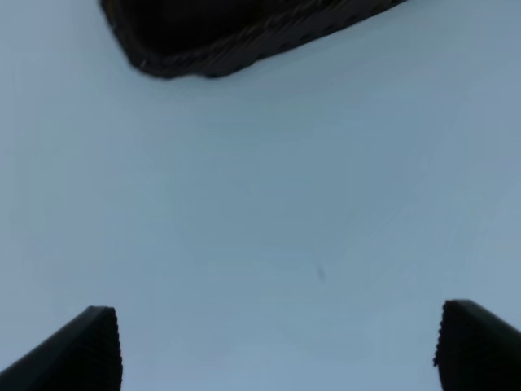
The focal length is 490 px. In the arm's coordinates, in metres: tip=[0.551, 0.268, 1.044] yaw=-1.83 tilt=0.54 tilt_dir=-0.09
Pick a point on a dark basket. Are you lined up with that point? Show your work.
Dark basket: at (288, 28)
Spot straight below the gripper: (303, 277)
Error right in the image ≈ -0.006 m
Error up in the image ≈ 0.190 m
Image right, in the arm's axes = (cos(yaw), sin(yaw)) = (cos(-1.83), sin(-1.83)) = (-0.256, -0.967)
Image up, in the arm's axes = (-sin(yaw), cos(yaw)) = (0.967, -0.256)
Move = error right × image right + error up × image up = -0.006 × (-0.256, -0.967) + 0.190 × (0.967, -0.256) = (0.185, -0.043) m
Goal = tip + move = (0.551, 0.268) + (0.185, -0.043) = (0.736, 0.225) m
Distance to move = √(0.185² + (-0.043)²) = 0.190 m
Lined up (within 0.02 m)? 0.190 ≥ 0.02, so no
